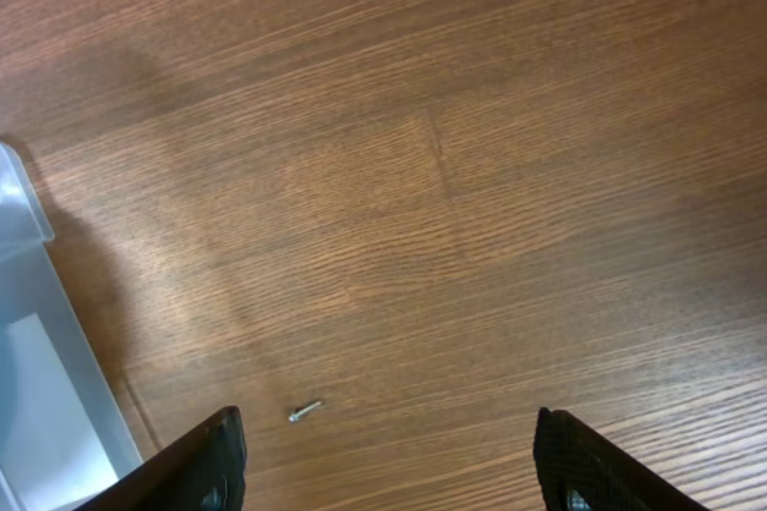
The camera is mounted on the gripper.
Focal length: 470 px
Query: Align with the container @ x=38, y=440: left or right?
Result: I'm going with left.
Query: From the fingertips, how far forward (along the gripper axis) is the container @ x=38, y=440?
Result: The container @ x=38, y=440 is 15.1 cm ahead.
